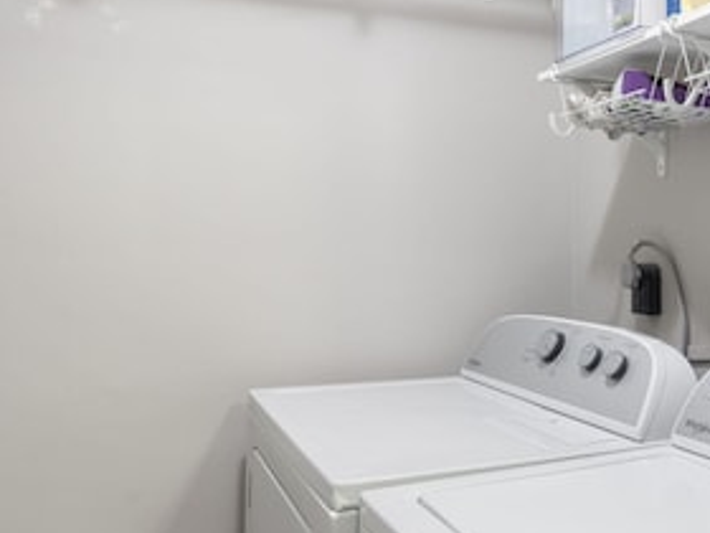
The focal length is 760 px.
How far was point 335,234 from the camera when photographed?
206cm

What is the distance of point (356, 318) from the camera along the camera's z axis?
2072 millimetres

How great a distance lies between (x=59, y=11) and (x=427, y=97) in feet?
2.99

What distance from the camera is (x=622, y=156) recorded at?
2.01 metres

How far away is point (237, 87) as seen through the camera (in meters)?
2.01

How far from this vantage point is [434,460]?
1172 millimetres

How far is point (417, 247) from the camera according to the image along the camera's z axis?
2115mm

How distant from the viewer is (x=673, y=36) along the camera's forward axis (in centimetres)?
133

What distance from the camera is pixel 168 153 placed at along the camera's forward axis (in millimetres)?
1974

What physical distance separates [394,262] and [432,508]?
1.18 m

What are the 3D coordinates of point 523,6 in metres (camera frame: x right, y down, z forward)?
(0.51, -0.77, 2.21)

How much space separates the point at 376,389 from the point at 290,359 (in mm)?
279

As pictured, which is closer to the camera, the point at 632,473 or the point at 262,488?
the point at 632,473

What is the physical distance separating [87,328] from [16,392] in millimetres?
203

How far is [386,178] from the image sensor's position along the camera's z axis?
2.10 meters

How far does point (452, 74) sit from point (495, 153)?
25 centimetres

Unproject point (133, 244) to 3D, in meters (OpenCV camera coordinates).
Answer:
(-0.52, -0.05, 1.95)

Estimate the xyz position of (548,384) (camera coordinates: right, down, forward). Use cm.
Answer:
(42, 26, 160)

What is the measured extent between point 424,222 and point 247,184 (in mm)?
484

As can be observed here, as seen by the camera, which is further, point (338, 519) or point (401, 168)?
point (401, 168)

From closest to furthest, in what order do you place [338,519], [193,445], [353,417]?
1. [338,519]
2. [353,417]
3. [193,445]

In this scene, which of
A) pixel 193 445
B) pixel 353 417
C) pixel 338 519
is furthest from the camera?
pixel 193 445

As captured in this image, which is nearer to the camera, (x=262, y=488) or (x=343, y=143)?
(x=262, y=488)
